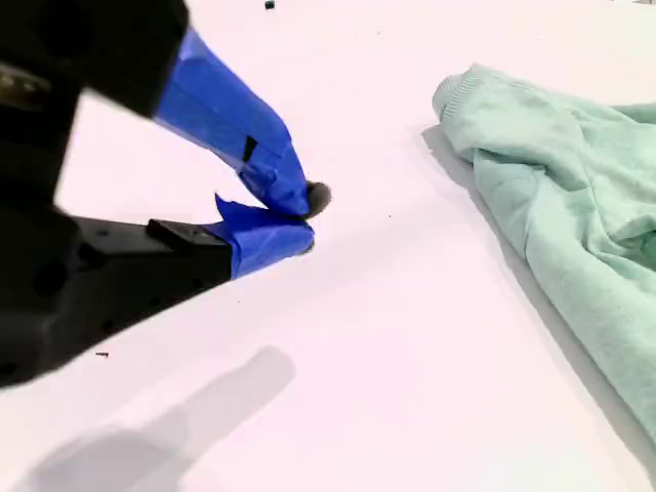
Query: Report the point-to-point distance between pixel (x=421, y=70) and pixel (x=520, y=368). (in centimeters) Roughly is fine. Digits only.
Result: 31
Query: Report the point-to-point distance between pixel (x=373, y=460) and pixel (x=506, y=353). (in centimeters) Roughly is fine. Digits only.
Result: 7
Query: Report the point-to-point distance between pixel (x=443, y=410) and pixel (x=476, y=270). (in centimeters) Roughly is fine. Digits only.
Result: 8
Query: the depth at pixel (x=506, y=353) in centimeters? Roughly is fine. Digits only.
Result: 18
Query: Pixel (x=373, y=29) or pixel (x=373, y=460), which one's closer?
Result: pixel (x=373, y=460)
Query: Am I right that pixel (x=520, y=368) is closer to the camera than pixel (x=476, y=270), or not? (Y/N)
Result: Y.
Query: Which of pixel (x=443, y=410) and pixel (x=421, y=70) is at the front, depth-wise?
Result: pixel (x=443, y=410)
